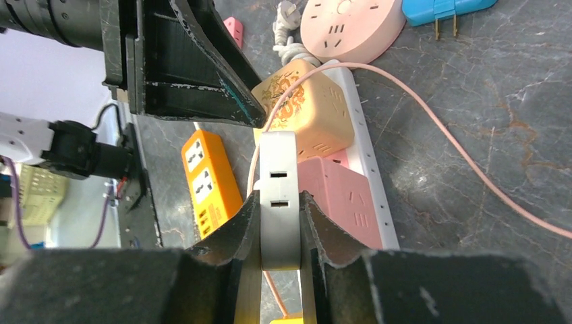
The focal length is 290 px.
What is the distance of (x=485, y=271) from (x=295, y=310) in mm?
41

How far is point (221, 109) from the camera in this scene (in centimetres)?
20.0

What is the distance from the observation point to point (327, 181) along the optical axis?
16.8 cm

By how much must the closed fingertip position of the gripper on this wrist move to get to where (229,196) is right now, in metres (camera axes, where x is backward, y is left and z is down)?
(-0.179, 0.060, 0.021)

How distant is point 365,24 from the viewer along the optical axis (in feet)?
0.81

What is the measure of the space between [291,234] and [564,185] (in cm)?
17.7

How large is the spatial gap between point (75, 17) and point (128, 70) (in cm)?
4.4

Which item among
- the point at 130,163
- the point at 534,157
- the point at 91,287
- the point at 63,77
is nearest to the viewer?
the point at 91,287

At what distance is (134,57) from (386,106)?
0.19m

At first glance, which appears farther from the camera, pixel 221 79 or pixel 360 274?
pixel 221 79

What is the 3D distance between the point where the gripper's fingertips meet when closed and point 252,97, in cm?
8.2

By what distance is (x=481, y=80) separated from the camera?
206 mm

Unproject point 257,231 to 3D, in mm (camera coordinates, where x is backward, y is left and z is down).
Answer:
(-93, 9, 22)

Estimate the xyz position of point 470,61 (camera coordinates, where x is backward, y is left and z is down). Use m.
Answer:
(-0.213, -0.137, -0.075)

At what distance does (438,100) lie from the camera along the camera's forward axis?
222 millimetres

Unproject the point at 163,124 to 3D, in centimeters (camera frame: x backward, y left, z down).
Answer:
(-52.3, 21.8, -6.9)

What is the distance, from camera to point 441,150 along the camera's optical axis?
213 millimetres

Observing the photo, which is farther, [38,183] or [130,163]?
[38,183]

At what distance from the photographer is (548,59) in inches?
7.24

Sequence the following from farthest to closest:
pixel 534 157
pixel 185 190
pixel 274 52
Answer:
pixel 185 190, pixel 274 52, pixel 534 157

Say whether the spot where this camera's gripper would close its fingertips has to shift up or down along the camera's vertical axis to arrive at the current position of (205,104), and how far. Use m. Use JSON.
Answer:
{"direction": "up", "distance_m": 0.056}

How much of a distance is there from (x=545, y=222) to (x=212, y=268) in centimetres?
21.0

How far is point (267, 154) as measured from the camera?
0.13 metres

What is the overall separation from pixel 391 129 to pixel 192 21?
169 mm

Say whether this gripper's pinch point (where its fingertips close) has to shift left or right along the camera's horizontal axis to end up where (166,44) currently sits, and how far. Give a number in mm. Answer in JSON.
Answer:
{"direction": "left", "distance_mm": 70}

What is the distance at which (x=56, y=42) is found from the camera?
644 mm

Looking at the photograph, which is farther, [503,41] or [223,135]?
[223,135]
